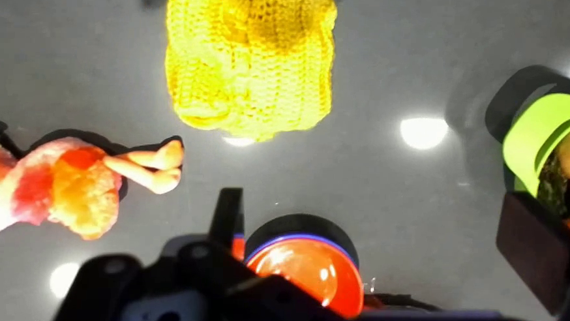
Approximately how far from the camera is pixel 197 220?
53.6 cm

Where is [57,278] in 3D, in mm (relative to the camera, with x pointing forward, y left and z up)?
(552, 261, -136)

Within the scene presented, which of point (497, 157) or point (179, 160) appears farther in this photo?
point (497, 157)

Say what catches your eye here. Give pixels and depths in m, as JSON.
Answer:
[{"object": "yellow knitted cloth", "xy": [254, 46], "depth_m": 0.434}, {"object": "pink-orange plush bird", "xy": [31, 184], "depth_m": 0.442}, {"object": "green bowl", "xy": [520, 152], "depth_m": 0.444}]

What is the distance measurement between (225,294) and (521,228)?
10.0cm

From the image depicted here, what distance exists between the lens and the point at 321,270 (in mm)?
540

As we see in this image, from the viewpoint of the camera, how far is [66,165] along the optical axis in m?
0.451

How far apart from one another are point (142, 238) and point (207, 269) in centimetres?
45.9

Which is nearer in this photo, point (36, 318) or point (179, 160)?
point (179, 160)

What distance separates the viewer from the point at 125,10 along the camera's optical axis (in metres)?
0.462

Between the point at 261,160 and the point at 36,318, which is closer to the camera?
the point at 261,160

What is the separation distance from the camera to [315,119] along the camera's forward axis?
1.572 feet

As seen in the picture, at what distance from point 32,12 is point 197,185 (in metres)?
0.233

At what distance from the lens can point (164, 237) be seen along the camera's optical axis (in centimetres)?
54.0

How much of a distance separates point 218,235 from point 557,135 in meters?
0.410

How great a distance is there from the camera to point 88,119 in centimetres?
49.4

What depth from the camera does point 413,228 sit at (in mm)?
553

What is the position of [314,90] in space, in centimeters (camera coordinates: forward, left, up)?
(46.3, -2.8, 6.8)
